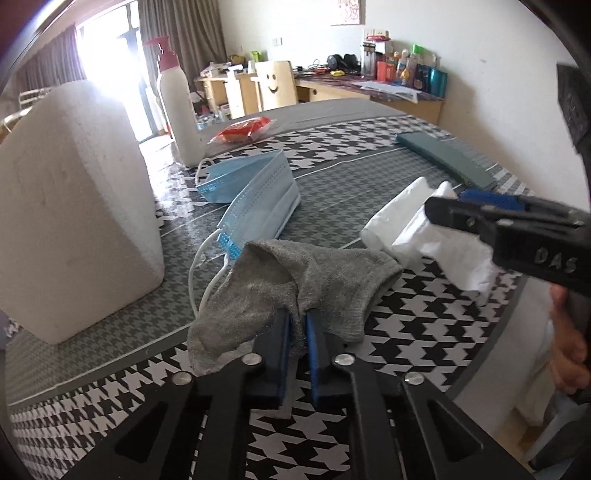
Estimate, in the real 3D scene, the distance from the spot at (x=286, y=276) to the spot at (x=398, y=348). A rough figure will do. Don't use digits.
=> eight centimetres
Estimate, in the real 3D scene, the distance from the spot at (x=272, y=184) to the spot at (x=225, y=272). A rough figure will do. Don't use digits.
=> eight centimetres
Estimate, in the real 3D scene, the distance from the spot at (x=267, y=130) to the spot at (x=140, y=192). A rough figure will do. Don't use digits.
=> twenty-four centimetres
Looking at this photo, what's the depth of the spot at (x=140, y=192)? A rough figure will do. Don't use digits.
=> seventeen centimetres
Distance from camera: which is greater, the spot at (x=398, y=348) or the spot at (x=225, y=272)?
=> the spot at (x=225, y=272)
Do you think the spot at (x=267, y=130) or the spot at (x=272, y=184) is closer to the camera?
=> the spot at (x=272, y=184)
